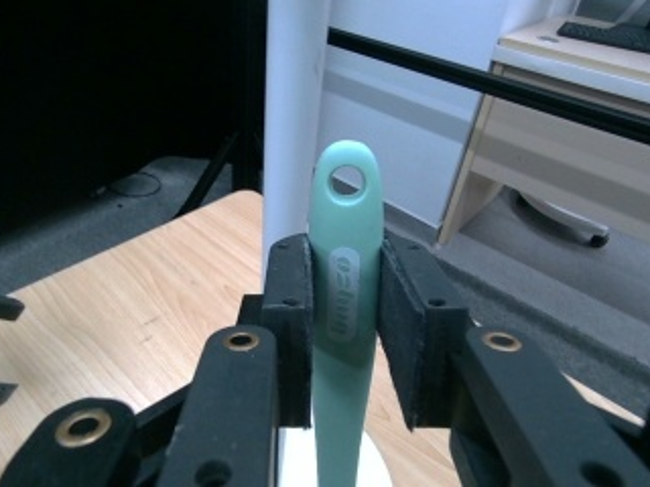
The green handle @ (344, 295) lies at roughly 4.2 inches from the camera.
Relative to the camera, the spot at (380, 382) sits at a depth of 18.6 inches.
The pole @ (295, 112) has a depth from the camera of 5.8 inches.
The depth of the spot at (555, 238) is 71.9 inches.
